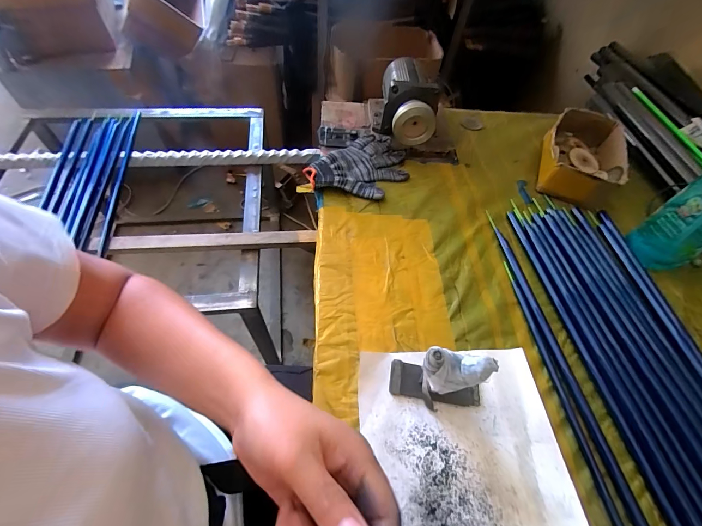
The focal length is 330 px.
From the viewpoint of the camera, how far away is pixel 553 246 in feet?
1.717

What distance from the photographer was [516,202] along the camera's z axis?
570 millimetres

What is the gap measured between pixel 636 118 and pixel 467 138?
0.361 meters

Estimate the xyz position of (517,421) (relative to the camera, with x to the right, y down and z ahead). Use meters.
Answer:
(0.195, 0.186, 0.385)

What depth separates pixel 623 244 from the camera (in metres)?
0.540

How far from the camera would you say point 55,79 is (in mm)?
1081

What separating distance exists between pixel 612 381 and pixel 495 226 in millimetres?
262

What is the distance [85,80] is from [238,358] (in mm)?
1352

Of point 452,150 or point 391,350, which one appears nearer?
point 391,350

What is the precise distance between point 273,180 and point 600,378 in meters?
1.226

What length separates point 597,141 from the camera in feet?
2.140

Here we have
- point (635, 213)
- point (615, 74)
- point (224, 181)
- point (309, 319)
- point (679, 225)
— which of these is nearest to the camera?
point (679, 225)

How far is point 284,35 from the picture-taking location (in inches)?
40.37

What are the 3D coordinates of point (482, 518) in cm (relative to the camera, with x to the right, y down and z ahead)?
(13.3, 25.9, 33.2)

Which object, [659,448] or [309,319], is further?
[309,319]

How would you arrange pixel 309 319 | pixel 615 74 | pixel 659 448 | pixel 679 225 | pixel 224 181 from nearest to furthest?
pixel 659 448, pixel 679 225, pixel 615 74, pixel 309 319, pixel 224 181

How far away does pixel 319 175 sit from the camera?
0.555m

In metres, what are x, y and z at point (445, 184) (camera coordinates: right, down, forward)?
(0.168, -0.140, 0.587)

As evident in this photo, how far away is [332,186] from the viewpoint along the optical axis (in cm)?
54.5

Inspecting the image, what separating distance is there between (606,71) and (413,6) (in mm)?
603

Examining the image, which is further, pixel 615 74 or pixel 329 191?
pixel 615 74

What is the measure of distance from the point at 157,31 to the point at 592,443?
5.390ft

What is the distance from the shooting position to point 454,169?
0.607 meters
